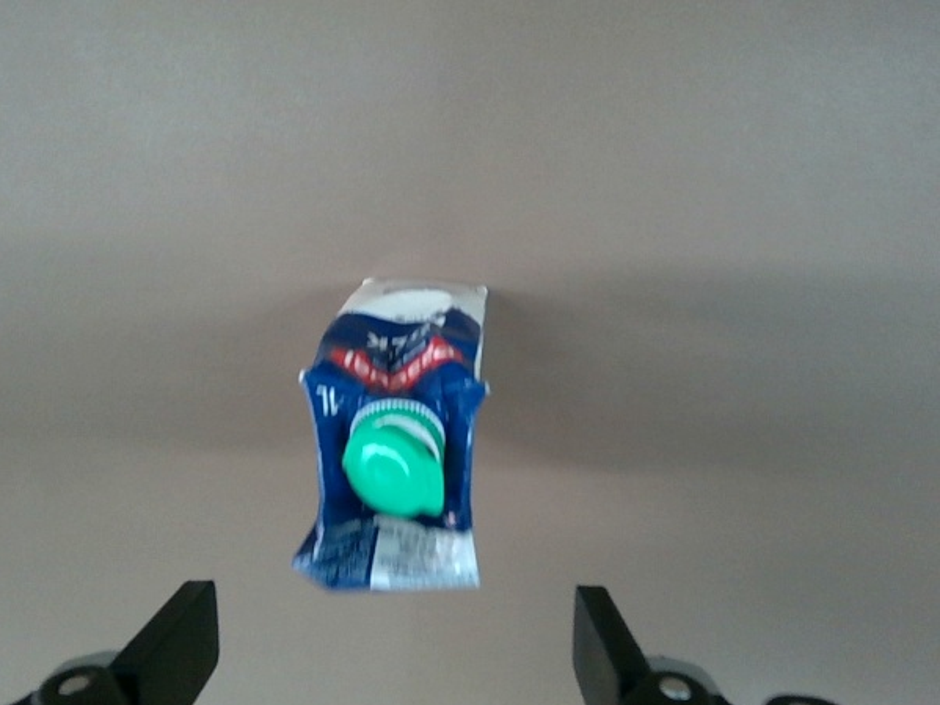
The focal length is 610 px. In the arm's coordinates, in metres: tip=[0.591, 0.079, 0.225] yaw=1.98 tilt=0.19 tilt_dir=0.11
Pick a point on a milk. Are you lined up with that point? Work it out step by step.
Milk: at (396, 456)
Spot straight below the gripper: (413, 530)
Offset right in the picture ≈ -0.003 m
Offset up in the picture ≈ 0.031 m
Picture right, in the arm's axes = (cos(yaw), sin(yaw)) = (cos(1.98), sin(1.98)) = (-0.398, 0.917)
Picture up, in the arm's axes = (-sin(yaw), cos(yaw)) = (-0.917, -0.398)
Move = offset right * picture right + offset up * picture up = -0.003 * (-0.398, 0.917) + 0.031 * (-0.917, -0.398) = (-0.027, -0.015) m
Target = tip + move = (0.591, 0.079) + (-0.027, -0.015) = (0.564, 0.064) m
Distance to move = sqrt((-0.027)^2 + (-0.015)^2) = 0.031 m
Lined up (within 0.02 m)? 0.031 >= 0.02, so no
